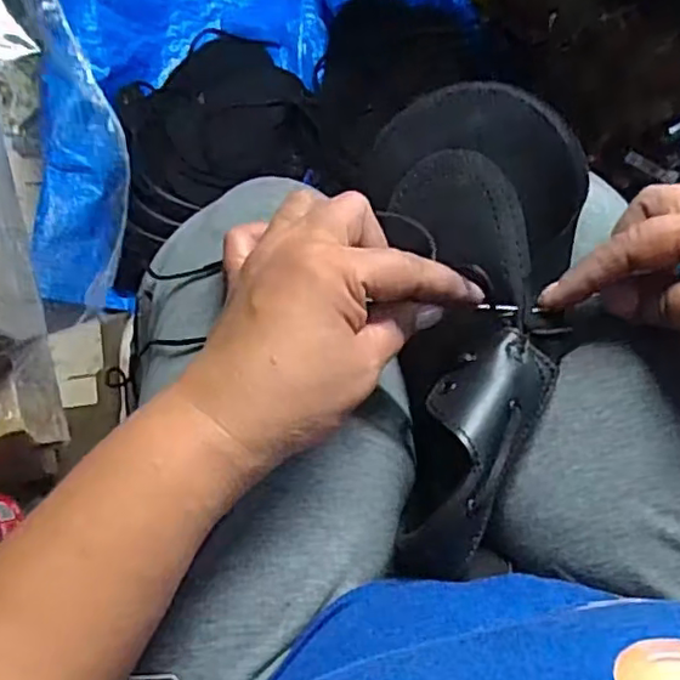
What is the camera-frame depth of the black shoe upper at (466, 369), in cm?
31.6
